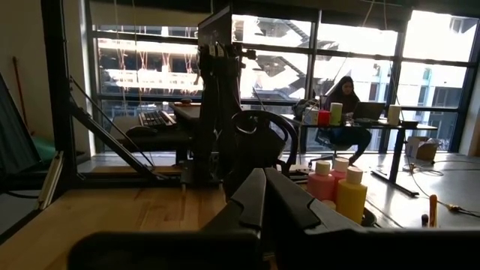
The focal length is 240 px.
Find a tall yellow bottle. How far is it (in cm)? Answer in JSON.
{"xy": [352, 190], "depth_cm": 42.3}
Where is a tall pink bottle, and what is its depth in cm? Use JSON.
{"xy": [320, 182], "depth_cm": 45.5}
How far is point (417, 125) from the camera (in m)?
2.59
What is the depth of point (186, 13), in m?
3.25
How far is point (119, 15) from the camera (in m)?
3.18
